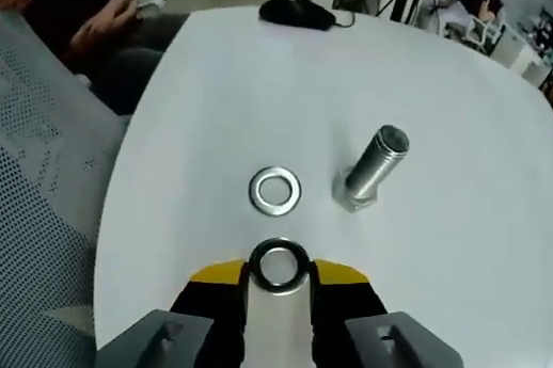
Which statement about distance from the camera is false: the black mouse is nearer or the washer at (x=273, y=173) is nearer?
The black mouse is nearer.

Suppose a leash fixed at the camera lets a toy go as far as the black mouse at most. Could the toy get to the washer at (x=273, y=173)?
Yes.

